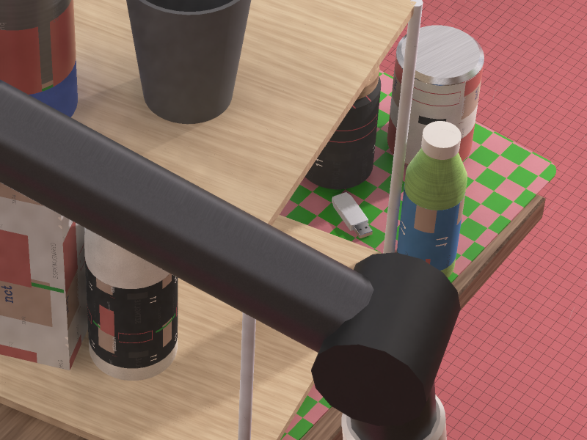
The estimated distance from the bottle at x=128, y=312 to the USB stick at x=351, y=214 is 0.27m.
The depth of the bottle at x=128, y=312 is 1.57m.
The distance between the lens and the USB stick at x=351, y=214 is 1.76m.
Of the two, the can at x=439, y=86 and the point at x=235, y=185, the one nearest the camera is the point at x=235, y=185.
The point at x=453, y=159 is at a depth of 1.63m.
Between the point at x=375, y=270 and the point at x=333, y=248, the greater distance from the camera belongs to the point at x=333, y=248.
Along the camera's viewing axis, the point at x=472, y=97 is 1.76m out.
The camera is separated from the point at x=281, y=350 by 1.65m.
